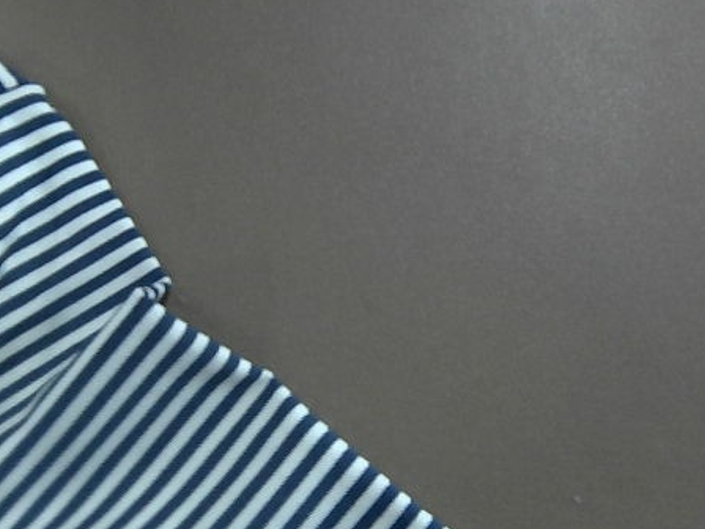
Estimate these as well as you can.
* **the point at [301, 484] camera range:** 0.174 metres
* **the point at [424, 197] camera distance:** 0.189 metres
* **viewer distance to the point at [546, 451]:** 0.177 metres
* **est. distance the point at [162, 219] to the point at [424, 197]:** 0.069 metres
* **the point at [595, 510] z-depth:** 0.174 metres
* **the point at [162, 219] z distance from camera:** 0.194 metres
* **estimated depth of the point at [244, 145]:** 0.195 metres
